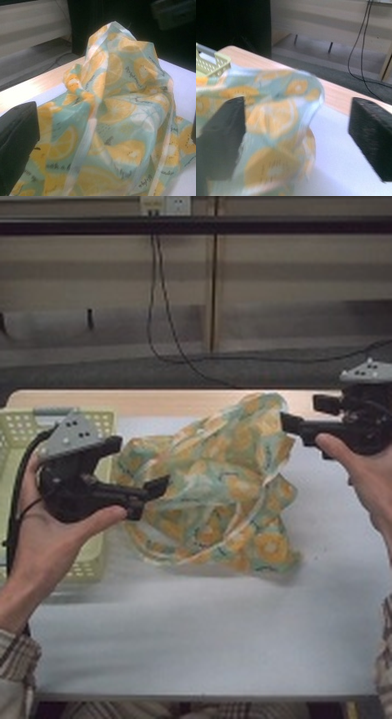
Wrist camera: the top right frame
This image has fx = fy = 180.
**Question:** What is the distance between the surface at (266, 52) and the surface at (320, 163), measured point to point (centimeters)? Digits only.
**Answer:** 129.6

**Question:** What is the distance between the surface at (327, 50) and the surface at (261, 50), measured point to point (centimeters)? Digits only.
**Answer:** 73.3

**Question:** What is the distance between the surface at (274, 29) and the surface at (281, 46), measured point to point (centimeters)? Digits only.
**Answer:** 26.0

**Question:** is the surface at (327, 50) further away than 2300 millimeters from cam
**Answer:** no

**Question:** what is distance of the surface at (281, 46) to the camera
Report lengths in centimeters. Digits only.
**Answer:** 193.6

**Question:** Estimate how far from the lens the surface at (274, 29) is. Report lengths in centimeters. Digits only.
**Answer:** 169.9

